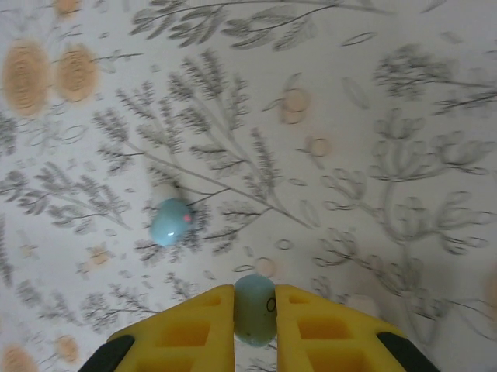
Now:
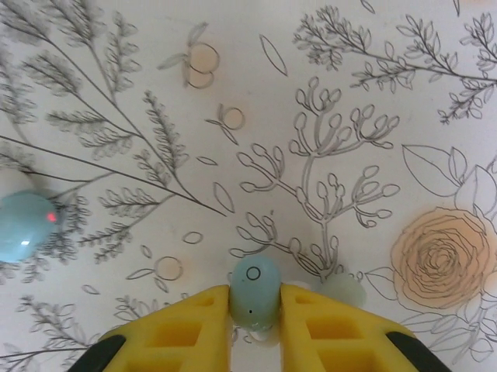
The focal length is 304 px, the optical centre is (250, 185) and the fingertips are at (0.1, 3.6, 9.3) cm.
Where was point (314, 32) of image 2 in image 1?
[393, 69]
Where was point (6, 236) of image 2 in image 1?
[160, 228]
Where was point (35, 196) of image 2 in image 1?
[179, 203]
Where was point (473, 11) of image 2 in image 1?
out of view
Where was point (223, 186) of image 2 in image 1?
[309, 203]
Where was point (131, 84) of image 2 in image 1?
[243, 123]
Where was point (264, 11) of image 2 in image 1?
[346, 57]
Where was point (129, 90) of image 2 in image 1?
[241, 127]
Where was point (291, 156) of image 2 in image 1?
[371, 180]
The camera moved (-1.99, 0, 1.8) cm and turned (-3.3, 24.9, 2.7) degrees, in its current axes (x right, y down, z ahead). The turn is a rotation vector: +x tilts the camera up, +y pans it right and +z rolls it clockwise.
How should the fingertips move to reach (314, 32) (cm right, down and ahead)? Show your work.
In image 1: (393, 69)
Lens distortion: small
Without the rotation = (393, 69) rotated by (3.3, -24.9, -2.7) degrees = (248, 57)
Shift in x = 248 − 314 = -66 px
Pixels from centre = 248 − 250 = -2 px
Depth = (focal length × move right − pixels from centre × move ahead) / shift = (304 × (-1.99) − (-2) × 1.8) / (-66) = (-604.96 − (-3.6)) / (-66) = -601.36 / (-66) = 9.1 cm
Right of the camera = (x − centre x) × depth / focal length = (314 − 250) × 9.1 / 304 = 1.9 cm
Down from the camera = (y − centre y) × depth / focal length = (32 − 185) × 9.1 / 304 = -4.6 cm
Offset = (right, down, depth) − fingertips = (1.9, -4.6, 9.1) − (0.1, 3.6, 9.3) = (1.8, -8.2, -0.2) cm
Would closing now pinch that exact spot? no
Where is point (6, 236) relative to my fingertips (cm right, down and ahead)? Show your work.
In image 1: (160, 228)
Lens distortion: small, but the parallax is too slight for a reliable depth
Estimated depth ≈ 8.5 cm
Right of the camera = (x − centre x) × depth / focal length = (6 − 250) × 8.5 / 304 = -6.8 cm
Down from the camera = (y − centre y) × depth / focal length = (236 − 185) × 8.5 / 304 = 1.4 cm
Offset = (right, down, depth) − fingertips = (-6.8, 1.4, 8.5) − (0.1, 3.6, 9.3) = (-6.9, -2.2, -0.8) cm
Would closing now pinch that exact spot? no
